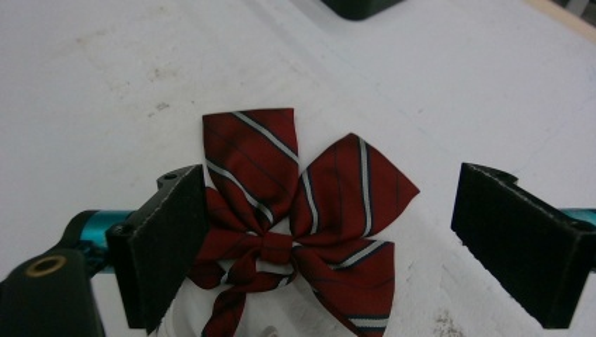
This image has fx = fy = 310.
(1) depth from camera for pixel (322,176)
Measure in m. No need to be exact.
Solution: 0.19 metres
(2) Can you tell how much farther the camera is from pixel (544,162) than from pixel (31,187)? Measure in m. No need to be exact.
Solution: 0.03 metres
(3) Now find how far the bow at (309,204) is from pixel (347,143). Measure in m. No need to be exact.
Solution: 0.05 metres
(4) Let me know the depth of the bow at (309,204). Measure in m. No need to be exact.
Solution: 0.18 metres
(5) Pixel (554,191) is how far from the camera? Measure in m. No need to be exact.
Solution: 0.20 metres
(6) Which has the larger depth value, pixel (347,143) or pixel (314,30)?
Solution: Pixel (314,30)
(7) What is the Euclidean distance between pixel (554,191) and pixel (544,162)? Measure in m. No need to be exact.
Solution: 0.02 metres
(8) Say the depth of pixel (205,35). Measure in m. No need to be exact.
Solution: 0.25 metres
